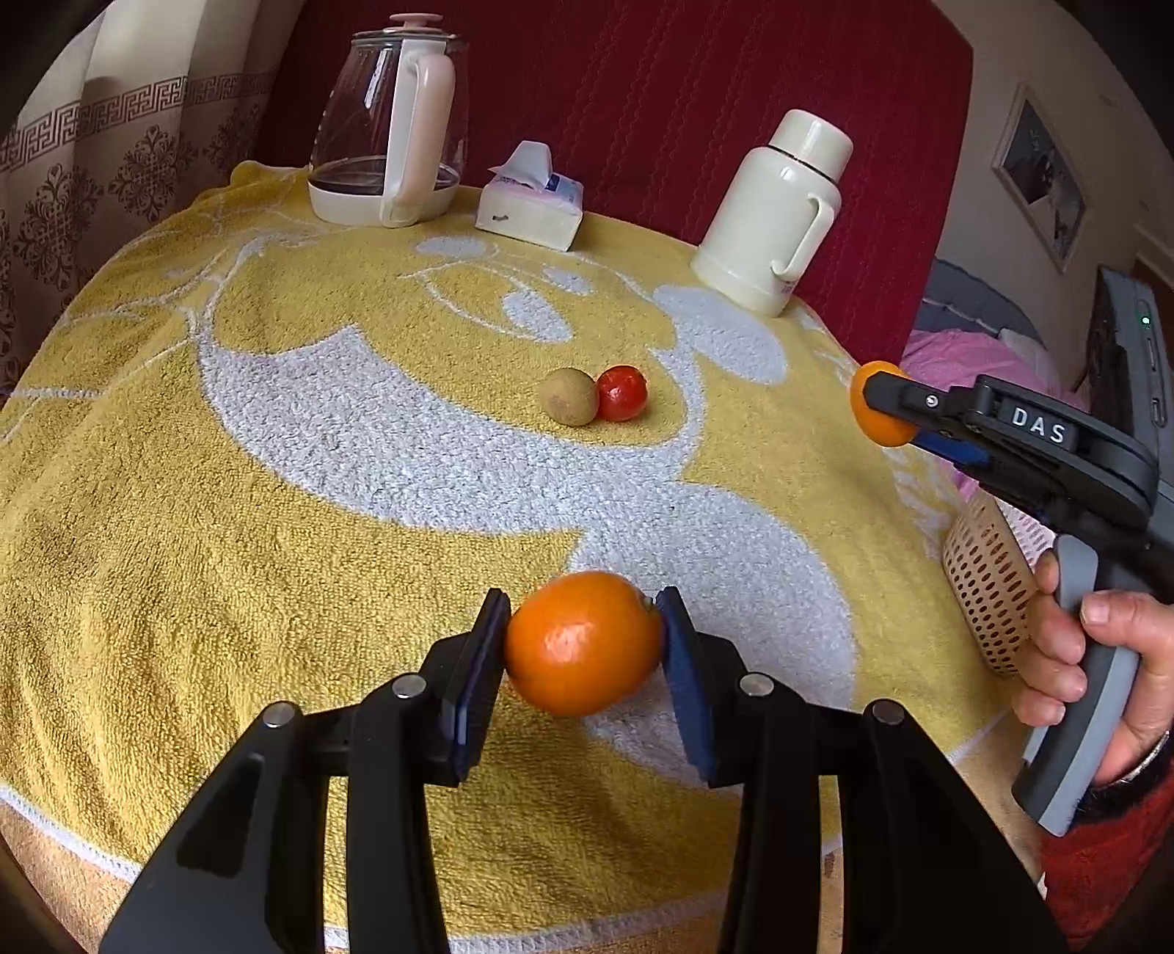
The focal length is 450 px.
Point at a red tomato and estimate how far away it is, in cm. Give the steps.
Pixel: (622, 393)
Edges: (620, 365), (623, 422)
Size in the image = √((623 - 620)² + (422 - 365)²) = 57 px
Physical size ≈ 2.9 cm
Distance from the camera = focal length × physical size / size in the image = 450 × 2.9 / 57 = 22.9 cm
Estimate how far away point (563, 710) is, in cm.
9.6
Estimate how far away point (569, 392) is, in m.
0.205
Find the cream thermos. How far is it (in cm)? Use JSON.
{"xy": [778, 213], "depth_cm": 37.7}
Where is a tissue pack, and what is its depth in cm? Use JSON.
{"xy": [530, 206], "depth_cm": 34.9}
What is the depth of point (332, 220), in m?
0.309
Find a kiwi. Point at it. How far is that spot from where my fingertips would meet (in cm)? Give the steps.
Where the fingertips would meet: pixel (581, 601), depth ≈ 13.1 cm
Kiwi: pixel (569, 397), depth ≈ 20.5 cm
Ahead = object depth - fingertip depth = 20.5 - 13.1 = 7.4 cm
Right of the fingertips ≈ -0.6 cm
Down from the fingertips ≈ -7.5 cm
Straight-line distance = √(ahead² + right² + down²) = √(7.4² + (-0.6)² + (-7.5)²) = 10.6 cm
